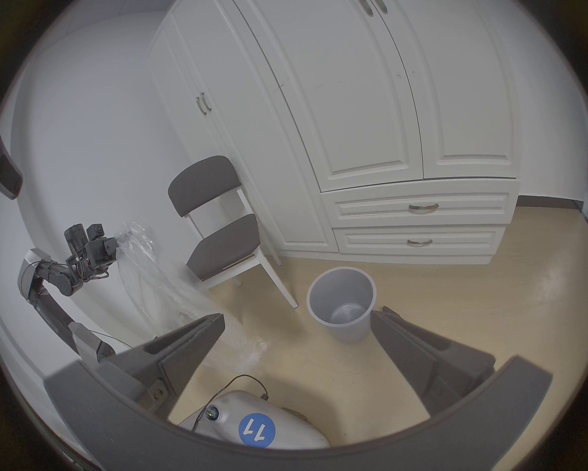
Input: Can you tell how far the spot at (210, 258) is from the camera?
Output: 567mm
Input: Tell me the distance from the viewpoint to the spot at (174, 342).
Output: 51mm
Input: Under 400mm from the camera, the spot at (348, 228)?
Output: no
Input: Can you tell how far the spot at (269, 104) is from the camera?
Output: 488mm
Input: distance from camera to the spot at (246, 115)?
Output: 552mm
